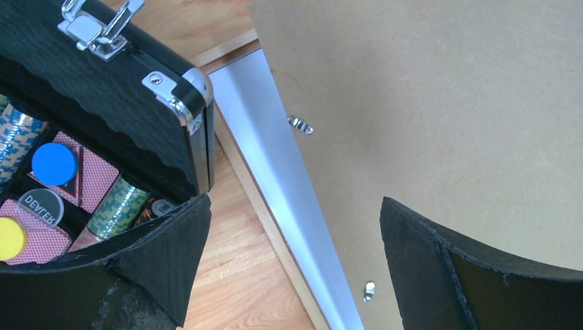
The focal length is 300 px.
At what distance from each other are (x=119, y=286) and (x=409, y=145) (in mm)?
231

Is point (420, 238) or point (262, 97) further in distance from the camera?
point (262, 97)

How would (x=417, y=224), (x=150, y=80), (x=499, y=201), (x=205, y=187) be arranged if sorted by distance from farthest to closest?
1. (x=205, y=187)
2. (x=499, y=201)
3. (x=150, y=80)
4. (x=417, y=224)

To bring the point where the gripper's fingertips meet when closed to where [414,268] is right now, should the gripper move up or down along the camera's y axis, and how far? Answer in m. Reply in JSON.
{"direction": "down", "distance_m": 0.019}

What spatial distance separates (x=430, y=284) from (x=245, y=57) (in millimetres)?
345

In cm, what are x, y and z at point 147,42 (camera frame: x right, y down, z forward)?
(-7.7, -6.4, 15.1)

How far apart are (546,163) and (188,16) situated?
407mm

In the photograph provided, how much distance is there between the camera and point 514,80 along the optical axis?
231 mm

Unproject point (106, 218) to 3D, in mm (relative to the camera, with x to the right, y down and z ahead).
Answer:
(-209, 55, 322)

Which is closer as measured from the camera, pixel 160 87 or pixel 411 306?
pixel 411 306

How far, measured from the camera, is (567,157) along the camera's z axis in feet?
0.778

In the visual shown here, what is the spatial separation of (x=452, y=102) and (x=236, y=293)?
0.322 m

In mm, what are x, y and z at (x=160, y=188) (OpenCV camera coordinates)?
(-153, 23, 333)

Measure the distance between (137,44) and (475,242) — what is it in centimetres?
17.1

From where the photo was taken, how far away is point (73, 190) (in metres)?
0.348

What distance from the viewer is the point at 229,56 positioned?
0.369 meters

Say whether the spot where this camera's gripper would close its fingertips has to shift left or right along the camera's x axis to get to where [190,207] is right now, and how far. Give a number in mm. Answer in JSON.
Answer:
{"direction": "left", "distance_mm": 42}

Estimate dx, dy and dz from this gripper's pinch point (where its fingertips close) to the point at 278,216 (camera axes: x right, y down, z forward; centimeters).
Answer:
(-2.1, 4.4, 22.4)

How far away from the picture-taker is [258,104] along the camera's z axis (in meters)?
0.372

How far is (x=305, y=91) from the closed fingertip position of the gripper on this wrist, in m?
0.129

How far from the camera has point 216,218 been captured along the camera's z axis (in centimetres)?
37.2

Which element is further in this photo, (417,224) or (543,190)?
(543,190)

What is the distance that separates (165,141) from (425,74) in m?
0.225

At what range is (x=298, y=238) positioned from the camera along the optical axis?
0.373 m

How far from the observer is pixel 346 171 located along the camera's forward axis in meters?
0.261

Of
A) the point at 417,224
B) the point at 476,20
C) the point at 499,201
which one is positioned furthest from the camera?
the point at 499,201

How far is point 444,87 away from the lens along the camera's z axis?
0.781 feet
